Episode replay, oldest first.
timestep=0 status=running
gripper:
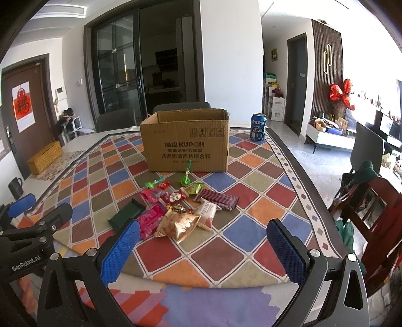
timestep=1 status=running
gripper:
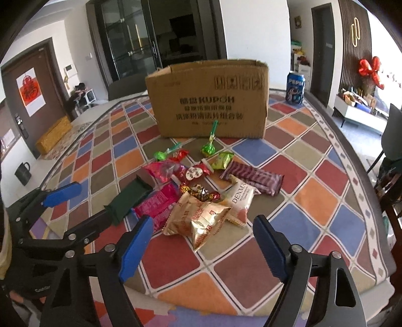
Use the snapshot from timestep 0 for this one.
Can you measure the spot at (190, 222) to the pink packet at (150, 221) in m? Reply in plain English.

Between the spot at (190, 222) and the pink packet at (150, 221), the distance is 0.088 m.

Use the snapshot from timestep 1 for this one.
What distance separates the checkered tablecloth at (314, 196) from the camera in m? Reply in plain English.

The z-distance from the camera to the checkered tablecloth at (314, 196) is 0.198 m.

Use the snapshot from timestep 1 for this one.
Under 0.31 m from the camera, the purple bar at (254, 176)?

Yes

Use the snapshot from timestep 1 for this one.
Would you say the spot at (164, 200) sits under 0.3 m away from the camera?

Yes

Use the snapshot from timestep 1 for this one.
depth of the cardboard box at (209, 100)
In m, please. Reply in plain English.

The cardboard box at (209, 100) is at a depth of 0.260 m.

